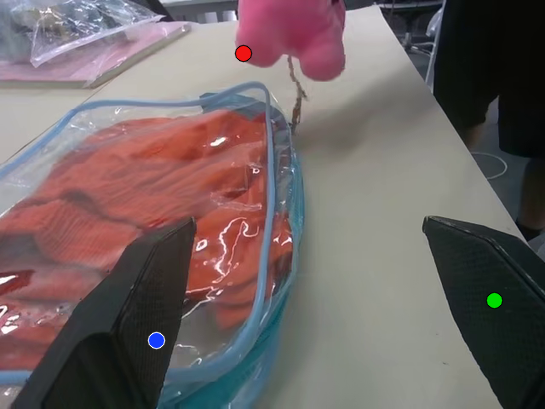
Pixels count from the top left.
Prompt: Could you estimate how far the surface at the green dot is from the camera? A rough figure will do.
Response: 3 in

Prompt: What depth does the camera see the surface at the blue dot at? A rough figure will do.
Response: 3 in

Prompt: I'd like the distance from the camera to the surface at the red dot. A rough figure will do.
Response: 8 in

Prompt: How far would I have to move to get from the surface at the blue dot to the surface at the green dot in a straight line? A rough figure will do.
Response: 3 in

